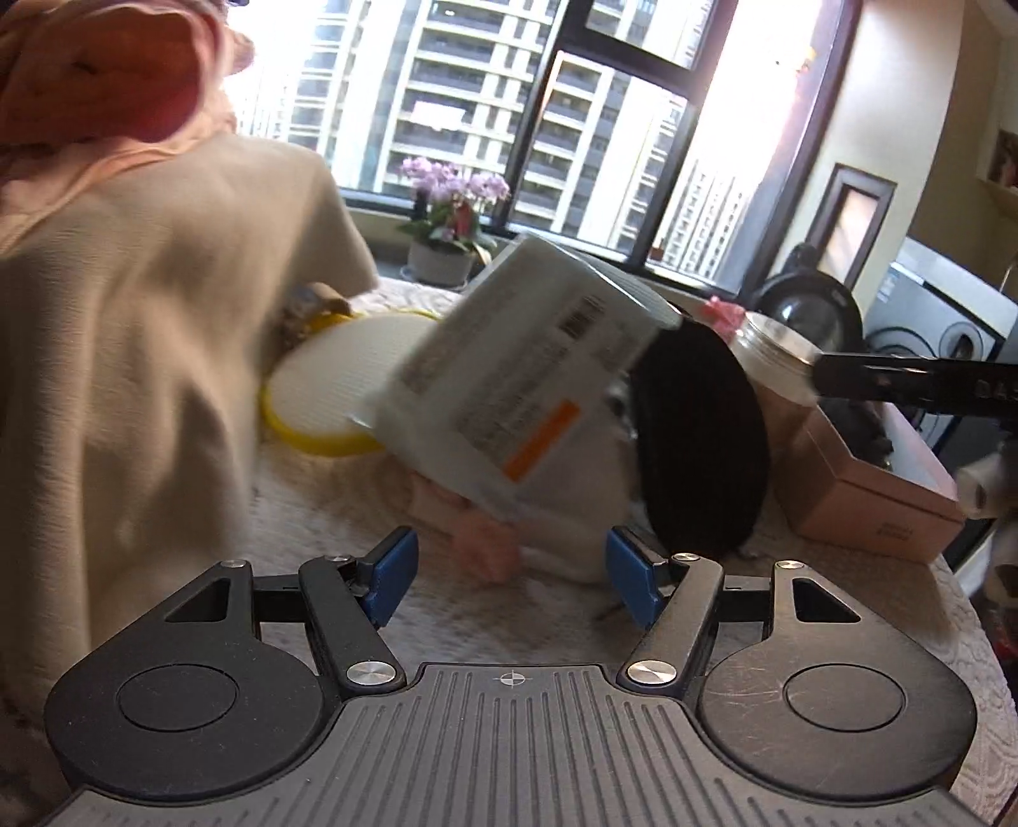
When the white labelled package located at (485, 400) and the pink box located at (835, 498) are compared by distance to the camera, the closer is the white labelled package.
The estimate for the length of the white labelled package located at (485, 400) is 11.6 centimetres.
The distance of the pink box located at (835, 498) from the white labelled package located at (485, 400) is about 23.5 centimetres.
